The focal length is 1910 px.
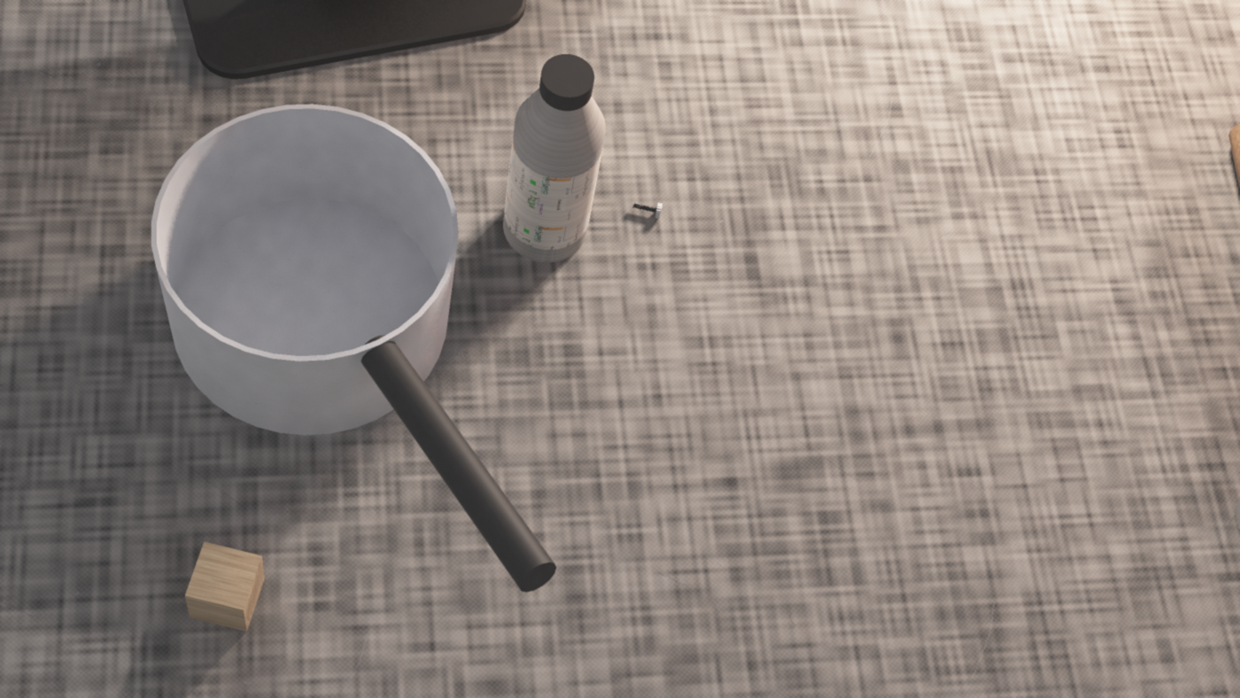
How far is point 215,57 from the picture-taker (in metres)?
1.22

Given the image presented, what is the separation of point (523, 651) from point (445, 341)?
0.20 metres

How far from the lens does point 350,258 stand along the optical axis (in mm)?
1171

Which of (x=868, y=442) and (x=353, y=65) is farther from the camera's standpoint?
(x=353, y=65)

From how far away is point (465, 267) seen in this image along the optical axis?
1.18m

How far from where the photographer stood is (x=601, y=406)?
3.759 ft

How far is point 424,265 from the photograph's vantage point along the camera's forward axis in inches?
46.23

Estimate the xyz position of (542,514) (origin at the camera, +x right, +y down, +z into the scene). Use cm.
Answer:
(-4.5, 9.6, 110.7)

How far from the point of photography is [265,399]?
1078mm

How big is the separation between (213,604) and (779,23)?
0.56m

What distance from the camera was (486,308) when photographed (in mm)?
1169

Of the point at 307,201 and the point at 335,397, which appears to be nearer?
the point at 335,397

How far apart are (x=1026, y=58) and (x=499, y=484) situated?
1.604 feet

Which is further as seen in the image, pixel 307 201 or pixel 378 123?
pixel 307 201

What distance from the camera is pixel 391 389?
102.7 centimetres

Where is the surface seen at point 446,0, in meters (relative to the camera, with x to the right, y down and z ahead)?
(-0.115, -0.231, 1.268)

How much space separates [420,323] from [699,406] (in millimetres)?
190
